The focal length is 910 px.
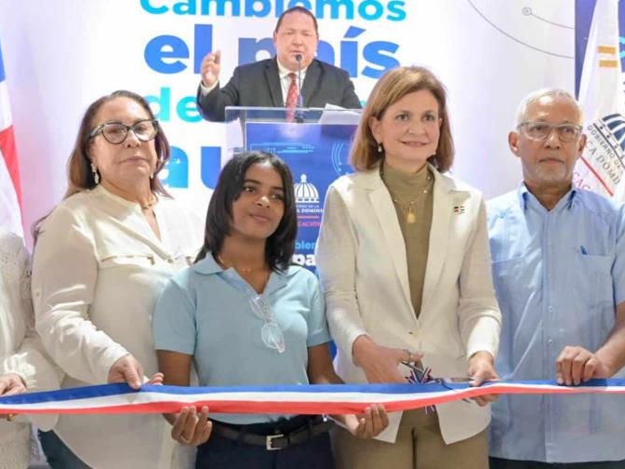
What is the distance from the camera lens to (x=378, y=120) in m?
3.52

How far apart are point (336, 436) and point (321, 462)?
190mm

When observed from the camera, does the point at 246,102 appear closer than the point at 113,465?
No

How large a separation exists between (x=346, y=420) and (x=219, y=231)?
2.72 feet

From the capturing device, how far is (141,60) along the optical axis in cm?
668

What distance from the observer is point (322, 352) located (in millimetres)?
3370

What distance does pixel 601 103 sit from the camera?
255 inches

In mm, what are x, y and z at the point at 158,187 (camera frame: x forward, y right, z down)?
(3708, -629, -192)

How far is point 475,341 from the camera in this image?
10.6ft

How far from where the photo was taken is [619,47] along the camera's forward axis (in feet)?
22.8

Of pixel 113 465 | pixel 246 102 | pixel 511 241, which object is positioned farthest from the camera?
pixel 246 102

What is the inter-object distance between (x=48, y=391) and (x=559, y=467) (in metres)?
1.96

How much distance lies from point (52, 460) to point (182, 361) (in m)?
0.66

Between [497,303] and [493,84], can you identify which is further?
[493,84]

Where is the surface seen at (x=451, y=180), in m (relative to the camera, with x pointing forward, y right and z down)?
(3.52, 0.54, -0.21)

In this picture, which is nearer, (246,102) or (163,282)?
(163,282)

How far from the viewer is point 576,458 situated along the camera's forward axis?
3549mm

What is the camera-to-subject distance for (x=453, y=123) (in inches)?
273

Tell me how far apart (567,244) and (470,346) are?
0.74 m

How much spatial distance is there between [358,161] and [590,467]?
1.50 meters

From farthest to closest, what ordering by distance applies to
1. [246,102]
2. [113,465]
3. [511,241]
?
[246,102], [511,241], [113,465]

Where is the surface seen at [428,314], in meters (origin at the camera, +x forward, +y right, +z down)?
(3.30, 0.42, 0.29)

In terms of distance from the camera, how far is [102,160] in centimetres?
347
